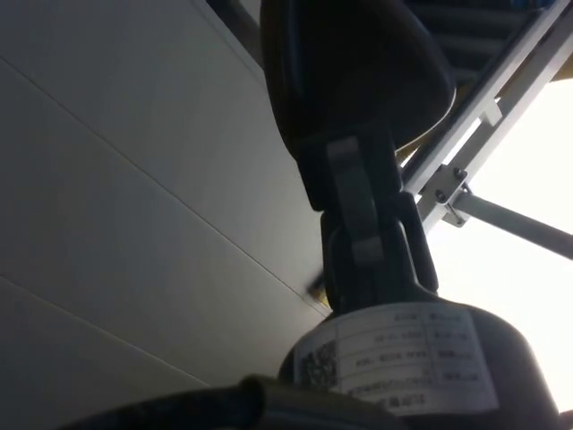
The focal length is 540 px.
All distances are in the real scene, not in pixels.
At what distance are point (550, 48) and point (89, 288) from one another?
2036 millimetres

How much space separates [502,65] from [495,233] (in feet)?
2.102

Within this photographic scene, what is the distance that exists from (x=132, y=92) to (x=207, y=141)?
0.827 feet

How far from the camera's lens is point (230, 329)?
1832 mm

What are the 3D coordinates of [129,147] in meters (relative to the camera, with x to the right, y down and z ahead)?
(-0.412, -0.201, 1.420)

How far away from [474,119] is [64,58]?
1.347 m

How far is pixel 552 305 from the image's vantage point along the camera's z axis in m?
1.881

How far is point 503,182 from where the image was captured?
2.210 m

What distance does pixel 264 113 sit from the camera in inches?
63.78

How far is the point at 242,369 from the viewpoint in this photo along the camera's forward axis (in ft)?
6.350

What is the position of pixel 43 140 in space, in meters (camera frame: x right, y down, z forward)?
(-0.579, -0.200, 1.300)

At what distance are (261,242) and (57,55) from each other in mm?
820

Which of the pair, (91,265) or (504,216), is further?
(504,216)

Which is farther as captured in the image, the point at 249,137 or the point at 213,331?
the point at 213,331

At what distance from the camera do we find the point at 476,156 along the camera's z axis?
6.522 feet

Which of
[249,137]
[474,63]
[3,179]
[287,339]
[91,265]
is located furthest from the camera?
[474,63]

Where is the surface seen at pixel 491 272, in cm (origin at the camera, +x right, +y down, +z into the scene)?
(75.7, 17.9, 204.1)

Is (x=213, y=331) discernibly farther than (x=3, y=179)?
Yes

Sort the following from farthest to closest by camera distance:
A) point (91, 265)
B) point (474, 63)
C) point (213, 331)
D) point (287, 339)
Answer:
point (474, 63)
point (287, 339)
point (213, 331)
point (91, 265)

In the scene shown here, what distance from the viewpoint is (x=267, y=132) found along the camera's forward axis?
5.401 feet

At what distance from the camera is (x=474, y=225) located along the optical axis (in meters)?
2.132

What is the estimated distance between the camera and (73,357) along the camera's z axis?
1.531 m

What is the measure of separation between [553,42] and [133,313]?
6.565 feet
